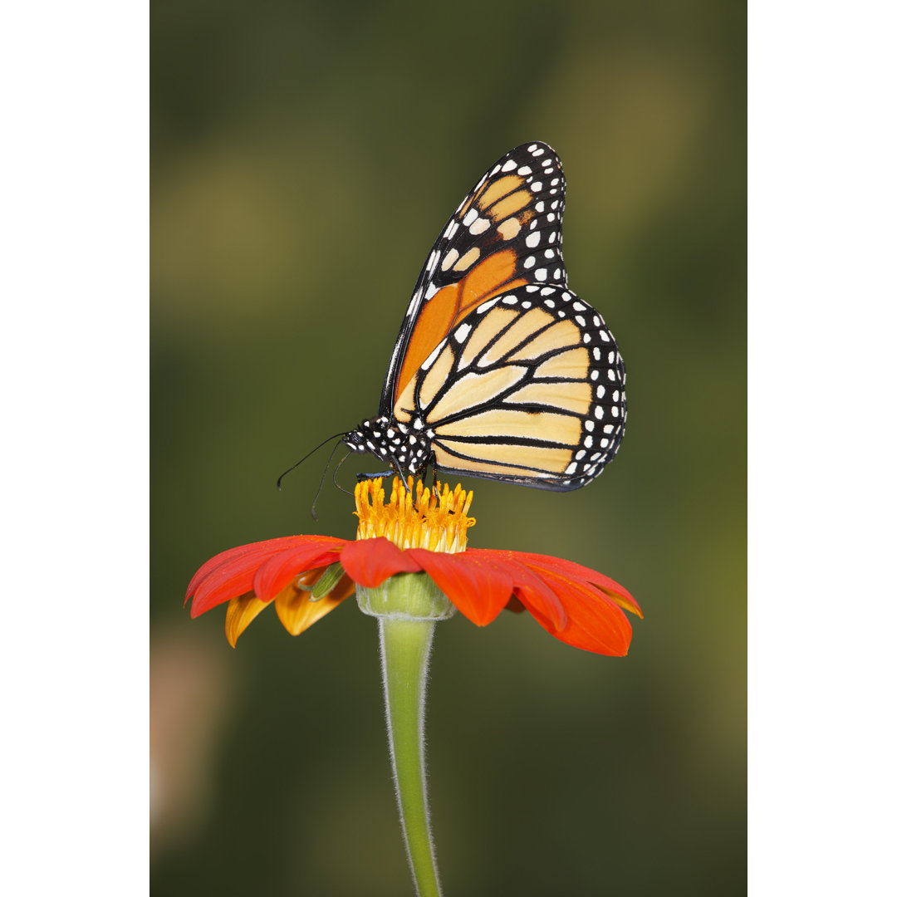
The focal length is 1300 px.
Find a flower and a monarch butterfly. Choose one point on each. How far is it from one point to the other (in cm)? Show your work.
Flower: at (425, 552), depth ≈ 18.1 cm
Monarch butterfly: at (501, 347), depth ≈ 22.9 cm
Gap across the image ≈ 3.5 cm
Depth gap = 22.9 - 18.1 = 4.8 cm
Straight-line distance = sqrt(gap across the image^2 + depth gap^2) = sqrt(3.5^2 + 4.8^2) = 5.9 cm
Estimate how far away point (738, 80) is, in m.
0.266
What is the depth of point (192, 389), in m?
0.274
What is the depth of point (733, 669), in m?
0.273
